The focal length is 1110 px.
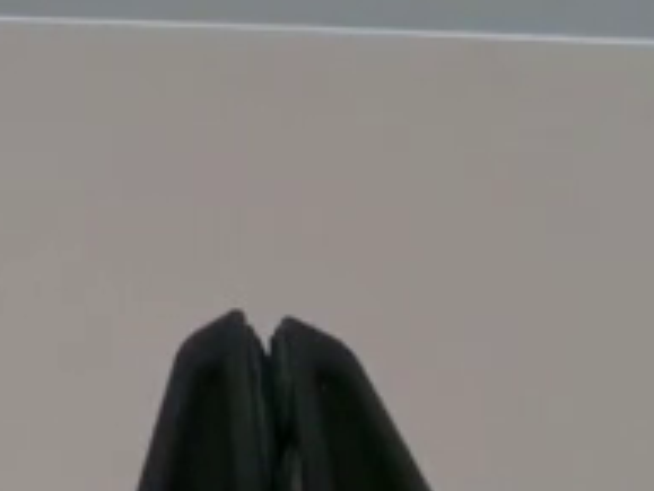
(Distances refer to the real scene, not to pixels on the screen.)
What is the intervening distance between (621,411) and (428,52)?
1.034 ft

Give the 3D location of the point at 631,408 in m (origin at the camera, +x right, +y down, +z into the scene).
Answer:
(0.118, 0.065, 0.449)

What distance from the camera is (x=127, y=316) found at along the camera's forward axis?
1.528ft

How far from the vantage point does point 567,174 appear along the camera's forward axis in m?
0.590

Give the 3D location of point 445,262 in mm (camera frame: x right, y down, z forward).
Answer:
(52, 9, 517)

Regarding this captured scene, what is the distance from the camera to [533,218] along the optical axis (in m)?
0.552

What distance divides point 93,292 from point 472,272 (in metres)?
0.170

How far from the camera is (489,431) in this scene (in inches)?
16.89

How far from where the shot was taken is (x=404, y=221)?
543mm

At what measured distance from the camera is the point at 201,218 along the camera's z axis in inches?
20.86

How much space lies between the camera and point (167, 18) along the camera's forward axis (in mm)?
714

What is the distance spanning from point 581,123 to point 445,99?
0.074m

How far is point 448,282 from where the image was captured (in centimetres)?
50.5

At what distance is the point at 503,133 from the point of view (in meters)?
0.619

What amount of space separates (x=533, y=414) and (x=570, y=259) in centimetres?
11.1

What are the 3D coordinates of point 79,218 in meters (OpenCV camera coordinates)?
(-0.117, -0.013, 0.522)
